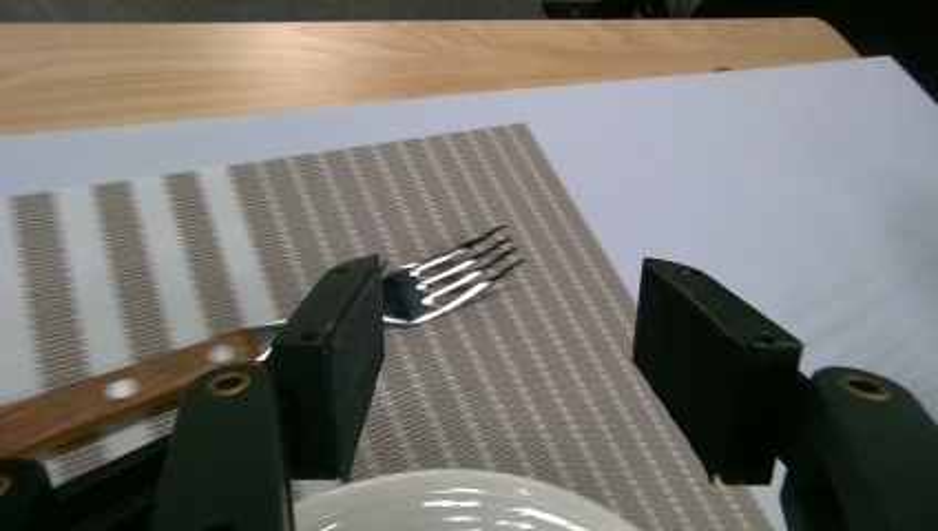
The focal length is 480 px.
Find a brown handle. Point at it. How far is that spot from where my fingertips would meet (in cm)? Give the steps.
Where the fingertips would meet: at (510, 297), depth ~ 11.4 cm
Brown handle: at (56, 417), depth ~ 13.0 cm
Ahead = object depth - fingertip depth = 13.0 - 11.4 = 1.6 cm
Right of the fingertips ~ -12.2 cm
Down from the fingertips ~ 3.4 cm
Straight-line distance = sqrt(ahead**2 + right**2 + down**2) = sqrt(1.6**2 + (-12.2)**2 + 3.4**2) = 12.8 cm
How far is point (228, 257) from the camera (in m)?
0.176
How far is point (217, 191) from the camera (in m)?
0.187
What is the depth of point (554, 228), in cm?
23.4
